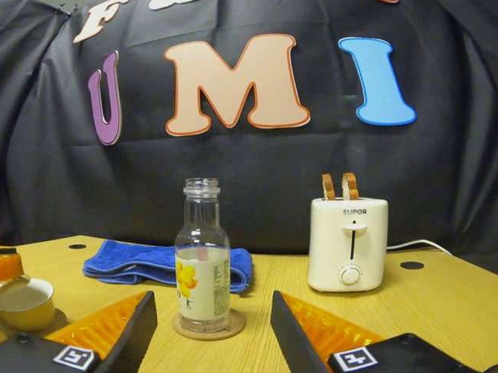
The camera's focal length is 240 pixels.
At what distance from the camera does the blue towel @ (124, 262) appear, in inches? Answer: 15.7 in
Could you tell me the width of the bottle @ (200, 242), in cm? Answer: 5.5 cm
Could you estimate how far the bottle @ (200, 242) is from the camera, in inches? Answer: 9.5 in
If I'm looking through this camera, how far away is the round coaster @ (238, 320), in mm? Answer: 273 mm
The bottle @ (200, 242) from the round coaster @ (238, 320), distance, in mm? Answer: 143 mm
